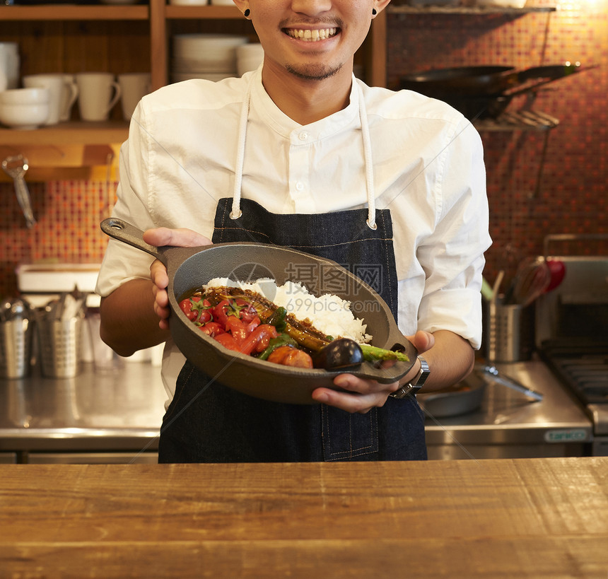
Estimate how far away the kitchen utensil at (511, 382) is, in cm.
216.8
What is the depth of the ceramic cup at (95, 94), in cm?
218.2
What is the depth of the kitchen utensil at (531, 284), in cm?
243.0
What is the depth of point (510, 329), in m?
2.47
